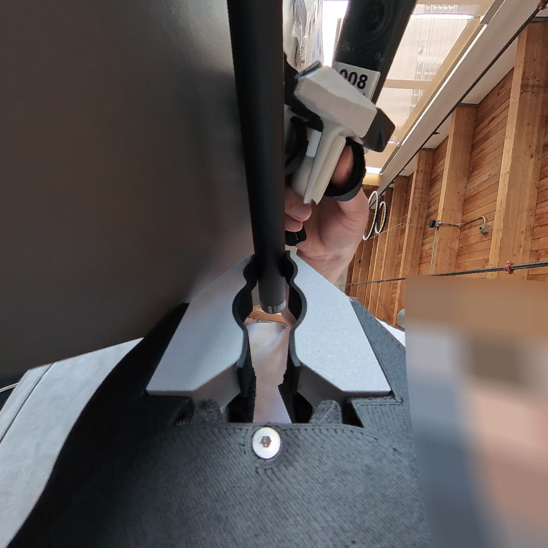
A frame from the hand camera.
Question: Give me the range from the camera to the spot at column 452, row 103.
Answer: Looks like 152.5 inches.

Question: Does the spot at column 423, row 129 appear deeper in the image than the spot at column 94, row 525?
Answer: yes

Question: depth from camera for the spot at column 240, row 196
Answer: Approximately 6.3 inches.

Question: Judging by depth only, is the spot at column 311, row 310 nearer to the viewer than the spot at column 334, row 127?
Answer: yes

